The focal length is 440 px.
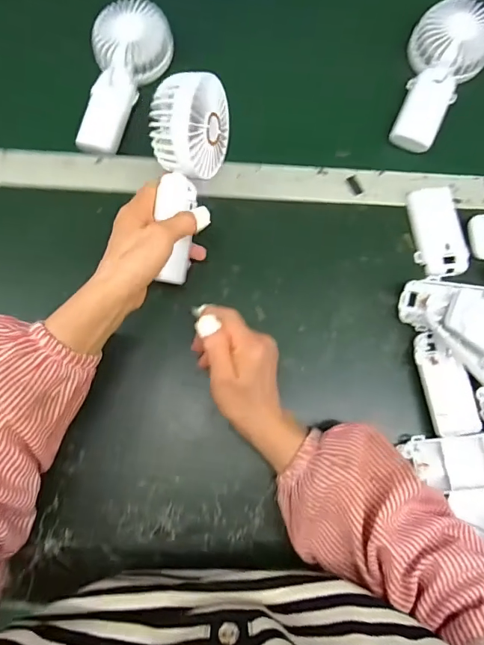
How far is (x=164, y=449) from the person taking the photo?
1.360ft

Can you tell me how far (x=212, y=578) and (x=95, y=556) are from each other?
0.144m

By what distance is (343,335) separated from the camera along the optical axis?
17.23 inches

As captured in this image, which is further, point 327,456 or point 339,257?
point 339,257

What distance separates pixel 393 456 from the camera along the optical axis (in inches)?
14.06

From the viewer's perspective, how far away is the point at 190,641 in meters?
0.261

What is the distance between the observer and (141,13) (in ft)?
1.581

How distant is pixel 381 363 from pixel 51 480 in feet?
1.068

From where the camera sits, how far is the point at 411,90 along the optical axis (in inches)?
19.47

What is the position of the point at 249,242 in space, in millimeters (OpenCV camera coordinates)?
(7, -84, 453)

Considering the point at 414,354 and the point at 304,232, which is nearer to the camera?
the point at 414,354

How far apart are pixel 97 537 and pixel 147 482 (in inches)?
2.45

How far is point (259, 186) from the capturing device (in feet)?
1.530

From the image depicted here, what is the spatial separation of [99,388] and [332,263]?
0.264m

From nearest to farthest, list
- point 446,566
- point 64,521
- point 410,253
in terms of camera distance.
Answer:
point 446,566
point 64,521
point 410,253

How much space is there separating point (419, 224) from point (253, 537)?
1.121ft

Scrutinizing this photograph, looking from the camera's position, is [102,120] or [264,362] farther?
[102,120]

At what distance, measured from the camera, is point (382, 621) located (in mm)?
275

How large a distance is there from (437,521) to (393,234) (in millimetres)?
268

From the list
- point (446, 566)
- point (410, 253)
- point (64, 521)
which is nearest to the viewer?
point (446, 566)

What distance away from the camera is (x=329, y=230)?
46.3cm

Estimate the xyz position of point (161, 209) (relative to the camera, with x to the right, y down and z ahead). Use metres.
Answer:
(-0.070, -0.099, 0.377)

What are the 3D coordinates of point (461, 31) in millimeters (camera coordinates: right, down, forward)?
(244, -325, 485)
